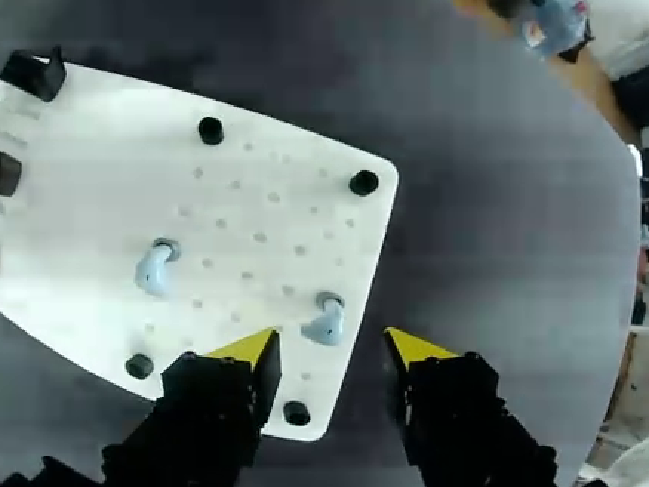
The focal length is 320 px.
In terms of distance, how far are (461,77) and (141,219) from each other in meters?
0.224

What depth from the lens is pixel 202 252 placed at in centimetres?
14.1

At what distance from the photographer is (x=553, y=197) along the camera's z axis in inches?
7.96

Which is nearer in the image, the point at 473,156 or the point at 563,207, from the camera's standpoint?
the point at 473,156

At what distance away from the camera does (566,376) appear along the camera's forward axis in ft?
0.660

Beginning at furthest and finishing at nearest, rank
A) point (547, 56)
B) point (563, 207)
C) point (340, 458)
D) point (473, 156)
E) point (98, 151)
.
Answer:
1. point (547, 56)
2. point (563, 207)
3. point (473, 156)
4. point (340, 458)
5. point (98, 151)

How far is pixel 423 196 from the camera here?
0.174 meters

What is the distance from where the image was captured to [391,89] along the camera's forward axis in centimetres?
17.5

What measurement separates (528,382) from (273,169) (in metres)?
0.237

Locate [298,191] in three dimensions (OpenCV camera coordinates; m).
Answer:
(-0.013, -0.025, 0.153)

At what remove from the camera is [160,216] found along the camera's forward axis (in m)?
0.138

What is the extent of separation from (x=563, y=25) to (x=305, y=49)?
1.692 m

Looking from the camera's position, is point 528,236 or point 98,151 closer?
point 98,151

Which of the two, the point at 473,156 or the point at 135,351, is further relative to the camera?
the point at 473,156

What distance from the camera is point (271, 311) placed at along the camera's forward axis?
147 millimetres

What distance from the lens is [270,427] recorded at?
14.3 cm

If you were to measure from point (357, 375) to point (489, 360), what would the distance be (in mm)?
95

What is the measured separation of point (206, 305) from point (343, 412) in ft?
0.306

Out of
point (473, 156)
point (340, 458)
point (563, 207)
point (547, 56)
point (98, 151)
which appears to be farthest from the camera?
point (547, 56)

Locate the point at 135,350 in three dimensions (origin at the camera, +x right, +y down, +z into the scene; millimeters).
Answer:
(-95, 55, 131)

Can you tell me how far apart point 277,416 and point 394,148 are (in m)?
0.161

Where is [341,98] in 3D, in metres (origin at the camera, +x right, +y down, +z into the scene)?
(0.009, -0.083, 0.167)

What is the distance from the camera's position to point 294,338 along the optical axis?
5.84 inches
